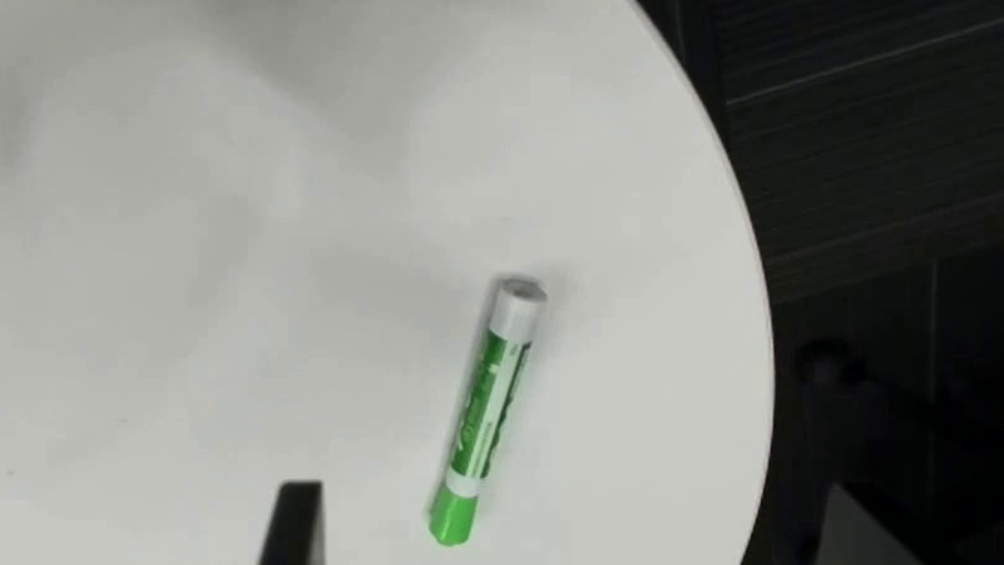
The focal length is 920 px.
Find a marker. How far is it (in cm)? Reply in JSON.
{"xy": [520, 297], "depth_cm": 34.8}
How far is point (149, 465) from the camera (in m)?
0.38
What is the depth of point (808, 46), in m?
1.12
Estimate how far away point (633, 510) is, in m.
0.42
